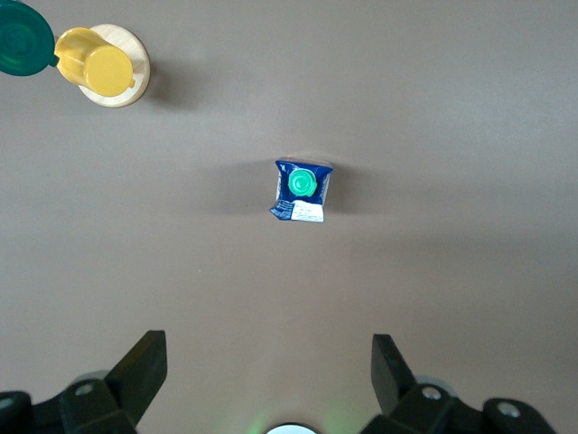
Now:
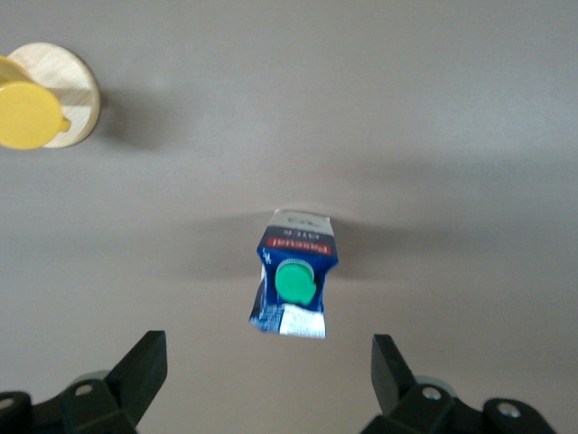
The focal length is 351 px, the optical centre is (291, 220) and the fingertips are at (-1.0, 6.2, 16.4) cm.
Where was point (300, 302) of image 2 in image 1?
[305, 195]
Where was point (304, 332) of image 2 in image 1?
[308, 218]
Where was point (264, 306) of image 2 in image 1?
[280, 200]
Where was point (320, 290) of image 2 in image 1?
[320, 189]
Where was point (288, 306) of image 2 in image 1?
[297, 202]
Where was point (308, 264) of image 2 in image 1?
[311, 171]
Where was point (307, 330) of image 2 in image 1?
[310, 217]
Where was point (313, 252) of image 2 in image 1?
[314, 164]
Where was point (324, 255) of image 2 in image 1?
[323, 166]
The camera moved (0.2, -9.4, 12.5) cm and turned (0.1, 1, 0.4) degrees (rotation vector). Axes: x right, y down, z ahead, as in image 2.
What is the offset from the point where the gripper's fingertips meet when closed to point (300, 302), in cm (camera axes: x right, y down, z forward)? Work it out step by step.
Same point in image 1: (305, 195)
Lens distortion: small
Corrected for the turn = (305, 195) rotated by (-0.1, -1, -0.4) degrees = (299, 196)
Shift in y = 196 − 302 = -106 px
Pixels from centre = 196 − 220 = -24 px
Depth = (focal length × move down − pixels from centre × move ahead) ÷ shift = (351 × (-9.4) − (-24) × 12.5) ÷ (-106) = (-3299.4 − (-300)) ÷ (-106) = -2999.4 ÷ (-106) = 28.3 cm
Right of the camera = (x − centre x) × depth ÷ focal length = (300 − 291) × 28.3 ÷ 351 = 0.7 cm
Down from the camera = (y − centre y) × depth ÷ focal length = (302 − 220) × 28.3 ÷ 351 = 6.6 cm
Offset = (right, down, depth) − fingertips = (0.7, 6.6, 28.3) − (-1.0, 6.2, 16.4) = (1.7, 0.4, 11.9) cm
Between the fingers? no
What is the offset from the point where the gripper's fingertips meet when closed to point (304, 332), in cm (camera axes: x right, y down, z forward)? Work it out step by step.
Same point in image 1: (308, 218)
Lens distortion: small
Corrected for the turn = (308, 218) rotated by (-0.1, -1, -0.4) degrees = (302, 219)
Shift in y = 219 − 332 = -113 px
Pixels from centre = 219 − 220 = -1 px
Depth = (focal length × move down − pixels from centre × move ahead) ÷ shift = (351 × (-9.4) − (-1) × 12.5) ÷ (-113) = (-3299.4 − (-12.5)) ÷ (-113) = -3286.9 ÷ (-113) = 29.1 cm
Right of the camera = (x − centre x) × depth ÷ focal length = (304 − 291) × 29.1 ÷ 351 = 1.1 cm
Down from the camera = (y − centre y) × depth ÷ focal length = (332 − 220) × 29.1 ÷ 351 = 9.3 cm
Offset = (right, down, depth) − fingertips = (1.1, 9.3, 29.1) − (-1.0, 6.2, 16.4) = (2.1, 3.1, 12.7) cm
Between the fingers? no
